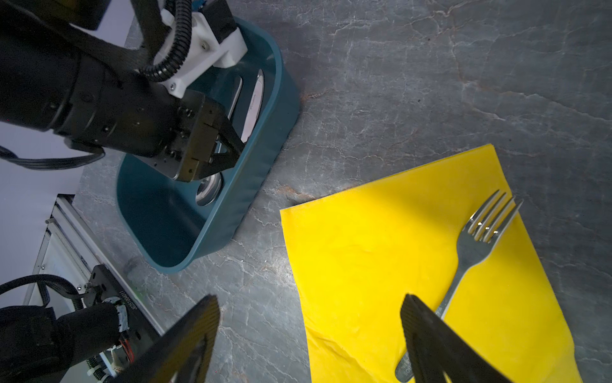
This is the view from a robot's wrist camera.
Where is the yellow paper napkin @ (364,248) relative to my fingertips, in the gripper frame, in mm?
Go 54 millimeters to the right, 54 millimeters down and 94 millimeters forward.

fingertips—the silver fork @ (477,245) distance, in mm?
Distance is 153 millimeters.

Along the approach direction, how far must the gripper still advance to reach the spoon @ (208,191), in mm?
182 millimeters or so.

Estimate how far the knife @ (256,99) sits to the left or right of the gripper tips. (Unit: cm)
Best guess: 6.4 centimeters to the left.

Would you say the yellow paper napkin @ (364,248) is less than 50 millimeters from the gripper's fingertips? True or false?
false

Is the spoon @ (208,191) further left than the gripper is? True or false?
true

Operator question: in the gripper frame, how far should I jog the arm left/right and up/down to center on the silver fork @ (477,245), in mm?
To line the gripper up with the silver fork @ (477,245) in its own frame, it should move 134 millimeters to the right and 29 millimeters down.

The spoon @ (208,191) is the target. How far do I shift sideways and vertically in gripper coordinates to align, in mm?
The alignment correction needed for the spoon @ (208,191) in the gripper's frame is 126 millimeters to the left and 44 millimeters down.

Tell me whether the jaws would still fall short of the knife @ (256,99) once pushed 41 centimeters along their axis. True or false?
false

